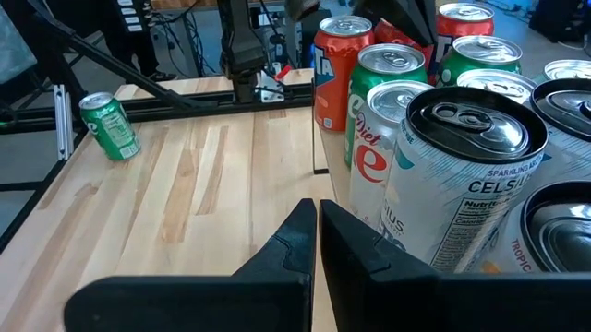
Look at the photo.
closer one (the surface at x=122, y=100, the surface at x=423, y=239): The surface at x=423, y=239.
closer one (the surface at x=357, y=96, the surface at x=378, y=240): The surface at x=378, y=240.
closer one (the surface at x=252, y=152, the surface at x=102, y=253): The surface at x=102, y=253.
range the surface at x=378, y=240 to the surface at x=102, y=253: 48.5 cm.
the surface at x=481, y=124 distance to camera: 12.4 cm.
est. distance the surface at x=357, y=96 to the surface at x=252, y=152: 36.7 cm.
